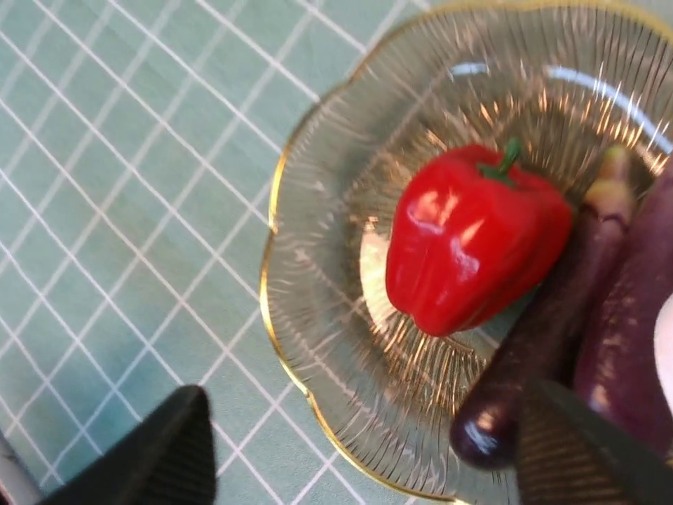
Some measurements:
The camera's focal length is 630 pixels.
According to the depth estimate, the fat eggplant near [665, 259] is 24.9 cm from the camera.
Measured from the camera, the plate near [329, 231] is 36.4 cm away.
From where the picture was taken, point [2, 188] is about 46.3 cm away.
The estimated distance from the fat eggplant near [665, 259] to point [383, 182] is 15.2 cm.
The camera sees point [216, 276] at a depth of 39.2 cm.
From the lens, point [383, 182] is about 35.5 cm away.
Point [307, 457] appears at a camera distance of 35.8 cm.
